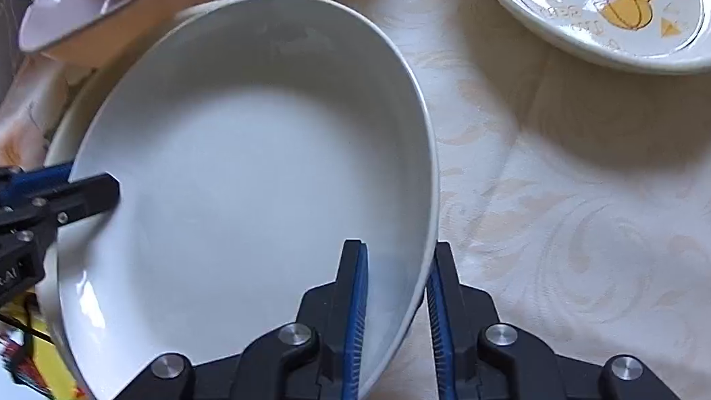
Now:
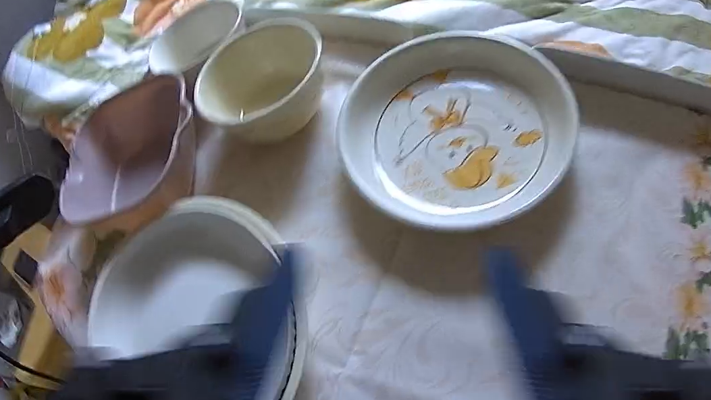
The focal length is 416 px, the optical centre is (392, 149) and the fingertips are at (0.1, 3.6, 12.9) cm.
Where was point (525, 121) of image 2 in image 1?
out of view
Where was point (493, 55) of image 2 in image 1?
out of view
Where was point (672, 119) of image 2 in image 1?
out of view
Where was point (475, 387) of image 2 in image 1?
[645, 312]
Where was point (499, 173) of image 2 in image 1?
[661, 19]
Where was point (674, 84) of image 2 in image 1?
out of view
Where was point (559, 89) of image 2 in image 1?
out of view
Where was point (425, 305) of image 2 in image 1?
[582, 180]
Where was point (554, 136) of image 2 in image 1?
out of view
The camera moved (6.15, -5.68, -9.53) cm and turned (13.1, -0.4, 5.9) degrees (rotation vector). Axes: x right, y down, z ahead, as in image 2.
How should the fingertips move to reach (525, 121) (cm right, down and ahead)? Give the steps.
Match in image 1: out of view, so can't triangulate
Depth ≈ 30.3 cm
Right of the camera ≈ 10.1 cm
Down from the camera ≈ -2.2 cm
Offset = (right, down, depth) − fingertips = (10.1, -2.2, 30.3) − (0.1, 3.6, 12.9) = (10.0, -5.8, 17.4) cm
Would the fingertips close on that exact spot? no
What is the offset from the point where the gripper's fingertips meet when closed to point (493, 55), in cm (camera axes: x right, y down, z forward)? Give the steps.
Match in image 1: out of view, so can't triangulate
Depth ≈ 32.4 cm
Right of the camera ≈ 8.1 cm
Down from the camera ≈ -7.7 cm
Offset = (right, down, depth) − fingertips = (8.1, -7.7, 32.4) − (0.1, 3.6, 12.9) = (8.0, -11.3, 19.5) cm
Would the fingertips close on that exact spot? no
